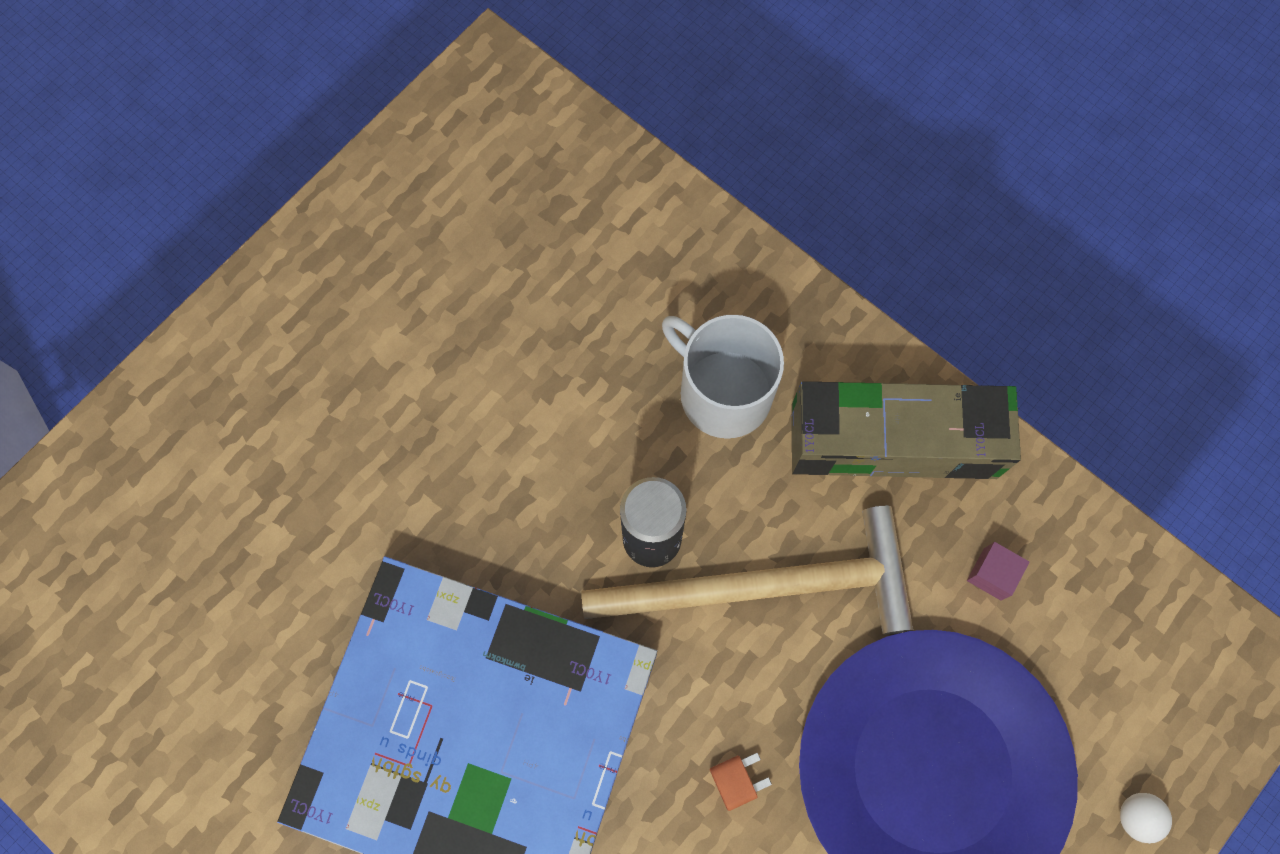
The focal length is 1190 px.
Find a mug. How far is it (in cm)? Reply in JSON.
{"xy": [727, 373], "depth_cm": 110.9}
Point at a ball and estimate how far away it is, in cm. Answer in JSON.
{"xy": [1146, 818], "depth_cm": 96.7}
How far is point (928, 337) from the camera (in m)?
2.003
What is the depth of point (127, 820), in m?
1.006
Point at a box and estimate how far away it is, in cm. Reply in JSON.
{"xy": [467, 726], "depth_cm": 98.4}
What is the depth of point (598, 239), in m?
1.151
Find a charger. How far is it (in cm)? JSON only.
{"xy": [737, 781], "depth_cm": 99.4}
